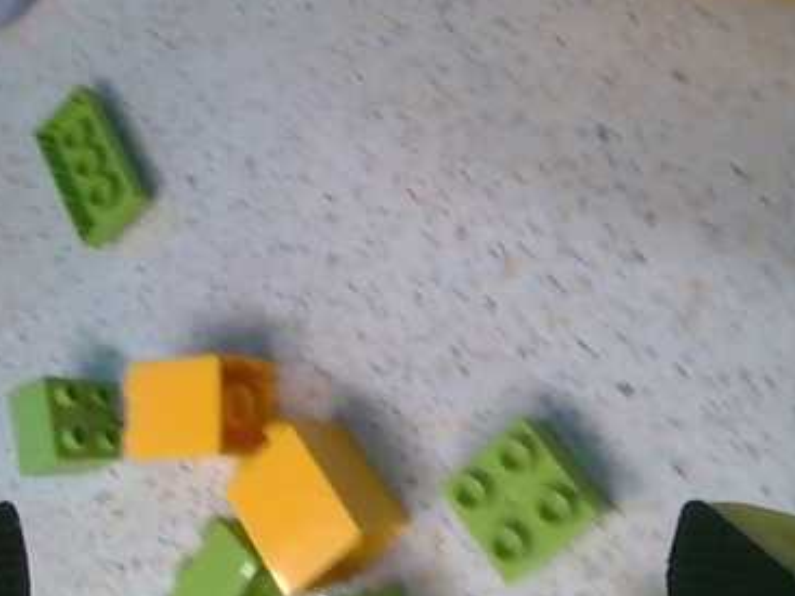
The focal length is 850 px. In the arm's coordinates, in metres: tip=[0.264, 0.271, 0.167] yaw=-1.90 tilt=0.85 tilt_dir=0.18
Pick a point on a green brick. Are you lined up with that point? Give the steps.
Green brick: at (520, 495)
Where the gripper would land if lowered vertically: (632, 493)
Gap right in the picture ≈ -0.025 m
Gap up in the picture ≈ 0.000 m
Picture right, in the arm's axes = (cos(yaw), sin(yaw)) = (cos(-1.90), sin(-1.90)) = (-0.323, -0.946)
Picture up, in the arm's axes = (-sin(yaw), cos(yaw)) = (0.946, -0.323)
Move = gap right * picture right + gap up * picture up = -0.025 * (-0.323, -0.946) + 0.000 * (0.946, -0.323) = (0.008, 0.024) m
Goal = tip + move = (0.264, 0.271) + (0.008, 0.024) = (0.272, 0.295) m
Length of the move = sqrt(0.008^2 + 0.024^2) = 0.025 m
Lined up (within 0.02 m)? 0.025 >= 0.02, so no
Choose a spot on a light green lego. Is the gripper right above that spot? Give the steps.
Light green lego: at (63, 417)
Where the gripper would land if lowered vertically: (632, 493)
Gap right in the picture ≈ -0.189 m
Gap up in the picture ≈ 0.024 m
Picture right, in the arm's axes = (cos(yaw), sin(yaw)) = (cos(-1.90), sin(-1.90)) = (-0.323, -0.946)
Picture up, in the arm's axes = (-sin(yaw), cos(yaw)) = (0.946, -0.323)
Move = gap right * picture right + gap up * picture up = -0.189 * (-0.323, -0.946) + 0.024 * (0.946, -0.323) = (0.084, 0.171) m
Goal = tip + move = (0.264, 0.271) + (0.084, 0.171) = (0.348, 0.442) m
Length of the move = sqrt(0.084^2 + 0.171^2) = 0.191 m
Lined up (within 0.02 m)? 0.191 >= 0.02, so no
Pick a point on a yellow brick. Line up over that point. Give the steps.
Yellow brick: at (319, 514)
Where the gripper would land if lowered vertically: (632, 493)
Gap right in the picture ≈ -0.080 m
Gap up in the picture ≈ -0.005 m
Picture right, in the arm's axes = (cos(yaw), sin(yaw)) = (cos(-1.90), sin(-1.90)) = (-0.323, -0.946)
Picture up, in the arm's axes = (-sin(yaw), cos(yaw)) = (0.946, -0.323)
Move = gap right * picture right + gap up * picture up = -0.080 * (-0.323, -0.946) + (-0.005) * (0.946, -0.323) = (0.021, 0.077) m
Goal = tip + move = (0.264, 0.271) + (0.021, 0.077) = (0.285, 0.348) m
Length of the move = sqrt(0.021^2 + 0.077^2) = 0.080 m
Lined up to begin with (within 0.02 m)? 0.080 >= 0.02, so no
